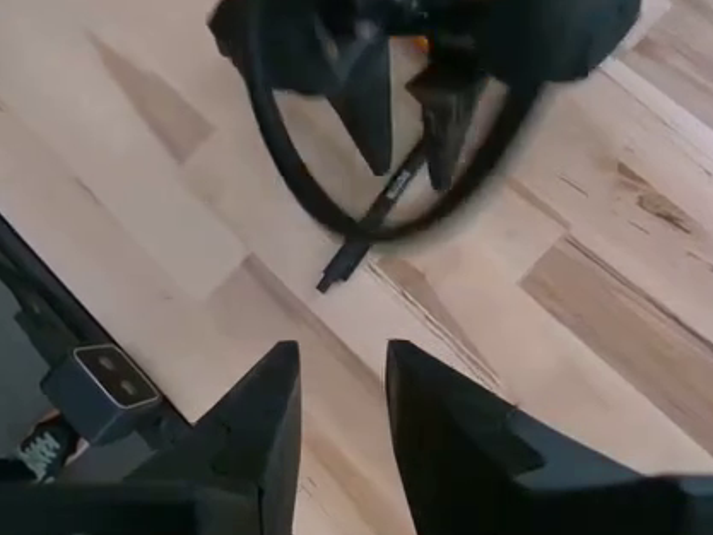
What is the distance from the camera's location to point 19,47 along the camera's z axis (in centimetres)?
34.6

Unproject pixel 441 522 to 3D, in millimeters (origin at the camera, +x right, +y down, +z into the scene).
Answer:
(12, 35, 79)

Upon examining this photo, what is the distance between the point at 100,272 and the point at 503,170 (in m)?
0.244

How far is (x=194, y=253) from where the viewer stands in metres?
0.325

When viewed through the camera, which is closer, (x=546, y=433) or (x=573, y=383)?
(x=546, y=433)

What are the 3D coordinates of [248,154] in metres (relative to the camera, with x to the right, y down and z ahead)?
(-0.065, -0.068, 0.331)

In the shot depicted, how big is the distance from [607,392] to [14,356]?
1210 mm

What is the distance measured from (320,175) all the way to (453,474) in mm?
267

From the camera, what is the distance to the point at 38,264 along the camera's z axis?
328mm

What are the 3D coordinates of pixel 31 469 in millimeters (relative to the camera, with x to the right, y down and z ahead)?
(-620, 386, 1002)

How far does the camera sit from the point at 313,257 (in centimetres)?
32.2

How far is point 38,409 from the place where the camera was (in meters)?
1.120

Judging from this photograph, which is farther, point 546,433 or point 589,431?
point 589,431

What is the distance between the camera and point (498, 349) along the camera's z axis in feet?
1.025

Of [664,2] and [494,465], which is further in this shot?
[664,2]

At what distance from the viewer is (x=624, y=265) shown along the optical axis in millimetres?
315

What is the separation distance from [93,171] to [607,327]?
312 millimetres

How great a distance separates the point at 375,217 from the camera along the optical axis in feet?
1.053

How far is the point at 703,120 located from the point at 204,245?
285mm

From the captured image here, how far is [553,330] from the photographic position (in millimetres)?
313

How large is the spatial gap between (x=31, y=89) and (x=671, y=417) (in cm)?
42.2
